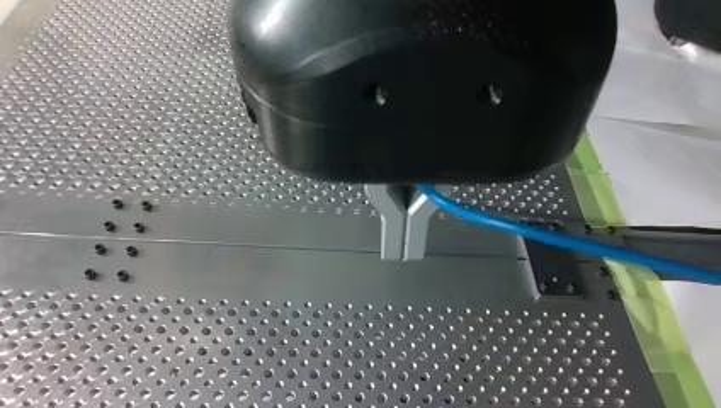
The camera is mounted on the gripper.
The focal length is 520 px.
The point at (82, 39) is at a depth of 0.739 m.
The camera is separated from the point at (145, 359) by 0.455 m.
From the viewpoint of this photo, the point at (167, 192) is 0.576 m away.
